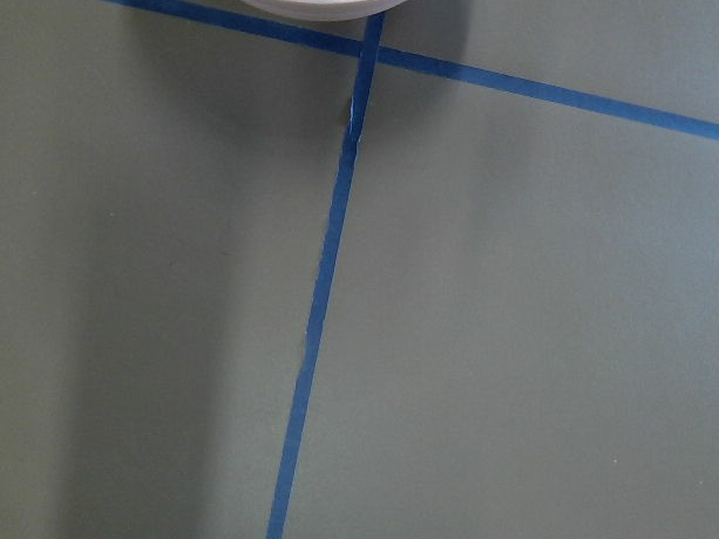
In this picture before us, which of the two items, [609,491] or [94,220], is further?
[609,491]

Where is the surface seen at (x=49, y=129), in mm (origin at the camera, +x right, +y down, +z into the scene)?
(-182, -83, 321)

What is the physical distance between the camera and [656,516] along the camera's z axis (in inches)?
14.37

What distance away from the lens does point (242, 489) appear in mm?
345

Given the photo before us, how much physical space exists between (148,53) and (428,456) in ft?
0.994

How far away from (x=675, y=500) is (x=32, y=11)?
511 mm

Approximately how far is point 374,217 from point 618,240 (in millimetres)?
160

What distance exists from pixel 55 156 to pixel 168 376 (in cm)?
14.8

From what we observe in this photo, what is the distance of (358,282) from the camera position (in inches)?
13.38

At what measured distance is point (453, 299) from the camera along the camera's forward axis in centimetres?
34.5

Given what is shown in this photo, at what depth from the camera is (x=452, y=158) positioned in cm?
33.8

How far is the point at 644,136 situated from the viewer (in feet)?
1.133

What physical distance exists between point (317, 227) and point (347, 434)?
5.22 inches

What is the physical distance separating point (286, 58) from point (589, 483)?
33.6 cm

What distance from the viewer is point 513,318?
34.8 cm

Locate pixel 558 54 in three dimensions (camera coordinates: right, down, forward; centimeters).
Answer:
(12.5, -13.5, 33.8)

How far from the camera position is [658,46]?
1.121 ft

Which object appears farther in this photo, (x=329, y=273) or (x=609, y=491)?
(x=609, y=491)

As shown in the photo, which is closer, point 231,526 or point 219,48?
point 219,48

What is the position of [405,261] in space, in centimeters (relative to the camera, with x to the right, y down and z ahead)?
(2.9, -0.5, 34.1)

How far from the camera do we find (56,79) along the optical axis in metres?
0.319
